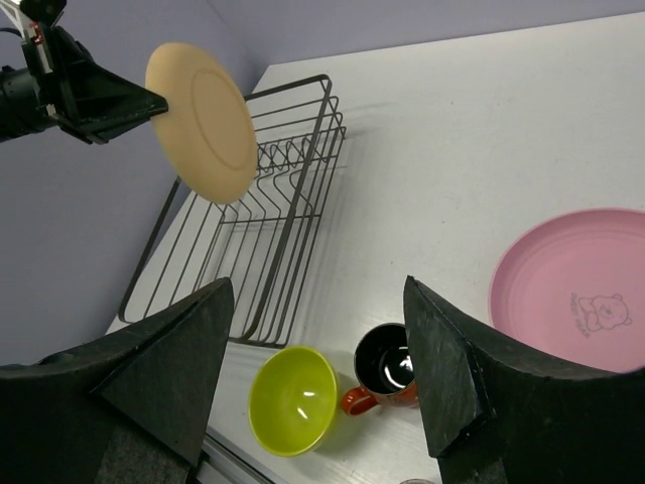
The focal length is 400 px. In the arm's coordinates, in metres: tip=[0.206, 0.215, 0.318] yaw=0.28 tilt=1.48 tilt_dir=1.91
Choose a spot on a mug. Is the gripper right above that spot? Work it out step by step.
Mug: pixel (381, 357)
Spot straight below the gripper: (486, 418)
Error right in the image ≈ -0.093 m
Error up in the image ≈ 0.064 m
Image right, in the arm's axes = (cos(yaw), sin(yaw)) = (cos(0.28), sin(0.28)) = (0.961, 0.276)
Image up, in the arm's axes = (-sin(yaw), cos(yaw)) = (-0.276, 0.961)
Move = error right × image right + error up × image up = -0.093 × (0.961, 0.276) + 0.064 × (-0.276, 0.961) = (-0.107, 0.036) m
Goal = tip + move = (0.206, 0.215) + (-0.107, 0.036) = (0.099, 0.251) m
Distance to move = √((-0.107)² + 0.036²) = 0.113 m
Lined up (within 0.02 m)? 0.113 ≥ 0.02, so no
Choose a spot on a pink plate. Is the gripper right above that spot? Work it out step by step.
Pink plate: pixel (567, 284)
Spot straight below the gripper: (486, 418)
Error right in the image ≈ 0.103 m
Error up in the image ≈ 0.115 m
Image right, in the arm's axes = (cos(yaw), sin(yaw)) = (cos(0.28), sin(0.28)) = (0.961, 0.276)
Image up, in the arm's axes = (-sin(yaw), cos(yaw)) = (-0.276, 0.961)
Move = error right × image right + error up × image up = 0.103 × (0.961, 0.276) + 0.115 × (-0.276, 0.961) = (0.067, 0.139) m
Goal = tip + move = (0.206, 0.215) + (0.067, 0.139) = (0.273, 0.354) m
Distance to move = √(0.067² + 0.139²) = 0.154 m
Lined up (within 0.02 m)? 0.154 ≥ 0.02, so no
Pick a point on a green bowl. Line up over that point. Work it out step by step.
Green bowl: pixel (294, 390)
Spot straight below the gripper: (486, 418)
Error right in the image ≈ -0.202 m
Error up in the image ≈ 0.040 m
Image right, in the arm's axes = (cos(yaw), sin(yaw)) = (cos(0.28), sin(0.28)) = (0.961, 0.276)
Image up, in the arm's axes = (-sin(yaw), cos(yaw)) = (-0.276, 0.961)
Move = error right × image right + error up × image up = -0.202 × (0.961, 0.276) + 0.040 × (-0.276, 0.961) = (-0.205, -0.017) m
Goal = tip + move = (0.206, 0.215) + (-0.205, -0.017) = (0.001, 0.198) m
Distance to move = √((-0.205)² + (-0.017)²) = 0.206 m
Lined up to begin with (within 0.02 m)? 0.206 ≥ 0.02, so no
